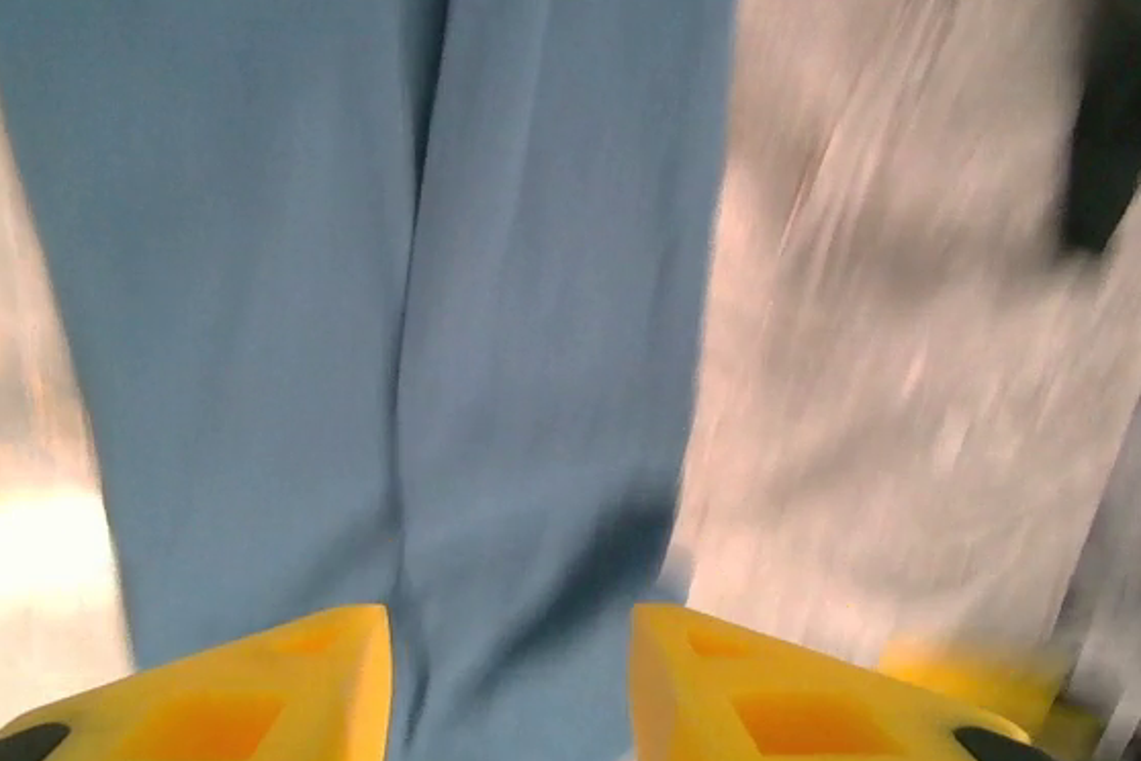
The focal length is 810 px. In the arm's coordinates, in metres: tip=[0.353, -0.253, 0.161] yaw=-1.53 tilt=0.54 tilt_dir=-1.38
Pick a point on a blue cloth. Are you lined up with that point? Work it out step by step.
Blue cloth: at (367, 125)
Where the gripper would land: (223, 305)
Error right in the image ≈ 0.043 m
Error up in the image ≈ 0.044 m
Image right, in the arm's axes = (cos(yaw), sin(yaw)) = (cos(-1.53), sin(-1.53)) = (0.041, -0.999)
Image up, in the arm's axes = (-sin(yaw), cos(yaw)) = (0.999, 0.041)
Move = error right × image right + error up × image up = 0.043 × (0.041, -0.999) + 0.044 × (0.999, 0.041) = (0.046, -0.041) m
Goal = tip + move = (0.353, -0.253) + (0.046, -0.041) = (0.399, -0.294) m
Length of the move = √(0.046² + (-0.041)²) = 0.062 m
Lined up (within 0.02 m)? 0.062 ≥ 0.02, so no
